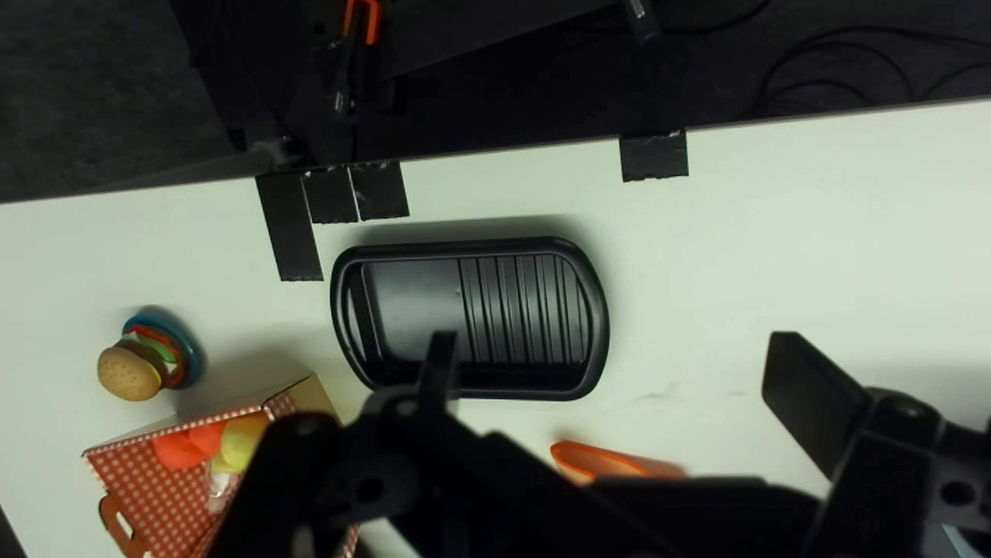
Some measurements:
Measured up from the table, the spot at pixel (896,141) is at 0.0cm.
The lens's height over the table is 46.0cm.
